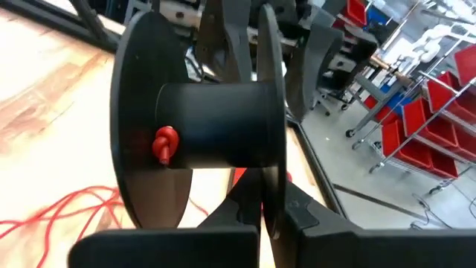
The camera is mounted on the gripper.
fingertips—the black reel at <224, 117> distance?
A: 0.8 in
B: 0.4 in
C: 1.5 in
C
